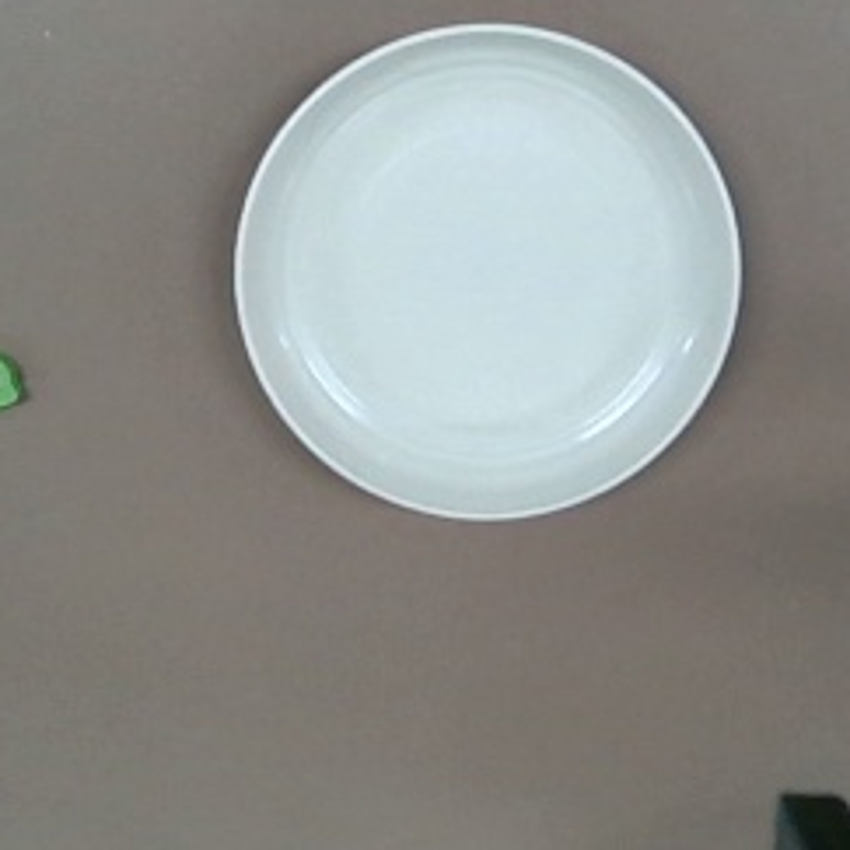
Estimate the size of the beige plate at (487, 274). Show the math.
True size ≈ 20.1 cm
Edge pixels: (232, 272), (743, 272)
Size in the image = 743 − 232 = 511 px
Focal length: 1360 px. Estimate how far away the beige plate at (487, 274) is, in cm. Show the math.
Depth = focal length × true size / size in the image = 1360 × 20.1 / 511 = 53.5 cm
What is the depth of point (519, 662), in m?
0.596
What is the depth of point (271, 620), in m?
0.590
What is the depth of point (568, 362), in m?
0.560
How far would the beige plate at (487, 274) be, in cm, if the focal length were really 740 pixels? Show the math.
Depth = focal length × true size / size in the image = 740 × 20.1 / 511 = 29.1 cm
